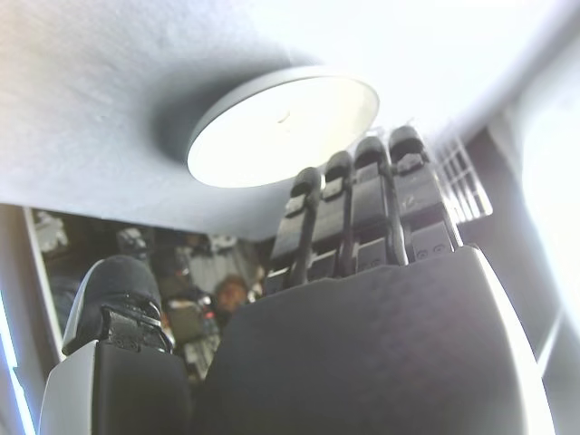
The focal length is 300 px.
Between the spot at pixel (530, 132) and the spot at pixel (232, 34), which is further from where the shot was taken? Answer: The spot at pixel (530, 132).
Range to the spot at pixel (484, 227)? Answer: 75.0cm.
what is distance of the spot at pixel (175, 55) to the camera Answer: 18.7cm.
Along the viewing direction, how far away is the spot at pixel (83, 47)? Answer: 15.9cm.
The spot at pixel (91, 176) is how far from the camera? Answer: 27.8cm.
